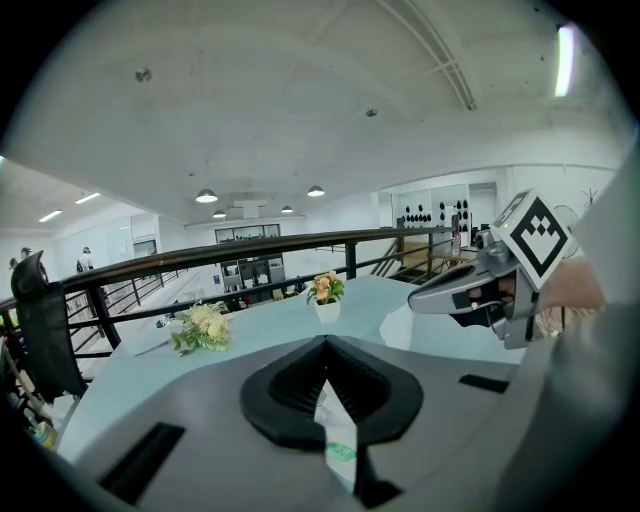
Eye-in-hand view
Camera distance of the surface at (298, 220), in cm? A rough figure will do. 649 centimeters
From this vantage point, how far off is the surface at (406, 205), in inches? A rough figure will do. 181 inches
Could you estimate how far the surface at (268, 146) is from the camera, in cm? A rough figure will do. 312 centimeters
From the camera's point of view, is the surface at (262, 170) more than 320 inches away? No
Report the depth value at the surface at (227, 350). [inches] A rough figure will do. 12 inches
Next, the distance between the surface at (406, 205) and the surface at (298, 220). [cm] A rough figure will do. 435 centimeters
